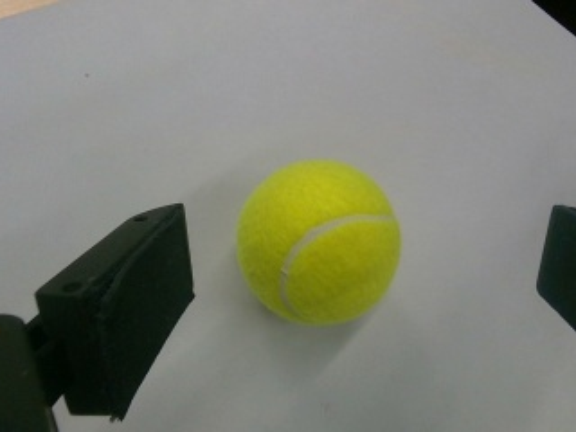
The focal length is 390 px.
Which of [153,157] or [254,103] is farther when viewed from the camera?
[254,103]

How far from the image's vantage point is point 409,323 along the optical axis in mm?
189

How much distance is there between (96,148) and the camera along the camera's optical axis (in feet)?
0.647

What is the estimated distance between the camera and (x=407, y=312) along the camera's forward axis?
191 mm

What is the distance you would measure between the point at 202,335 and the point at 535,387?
0.549ft

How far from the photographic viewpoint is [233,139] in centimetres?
21.5

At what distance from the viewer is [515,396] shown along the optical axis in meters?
0.184

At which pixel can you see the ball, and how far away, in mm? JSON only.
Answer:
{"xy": [321, 242], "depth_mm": 130}

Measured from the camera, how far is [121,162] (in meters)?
0.197

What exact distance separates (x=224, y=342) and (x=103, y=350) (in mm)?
109

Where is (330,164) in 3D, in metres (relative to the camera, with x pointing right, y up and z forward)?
(0.016, 0.020, 0.149)

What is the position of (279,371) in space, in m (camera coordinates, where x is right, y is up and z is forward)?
(-0.003, -0.067, 0.169)

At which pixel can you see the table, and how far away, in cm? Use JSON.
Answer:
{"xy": [445, 108], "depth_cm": 25.9}

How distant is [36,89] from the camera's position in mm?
205

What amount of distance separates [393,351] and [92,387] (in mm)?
145

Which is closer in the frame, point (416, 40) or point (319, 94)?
point (319, 94)

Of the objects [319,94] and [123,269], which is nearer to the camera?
[123,269]

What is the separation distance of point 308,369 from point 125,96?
16.6 cm

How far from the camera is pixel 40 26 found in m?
0.221
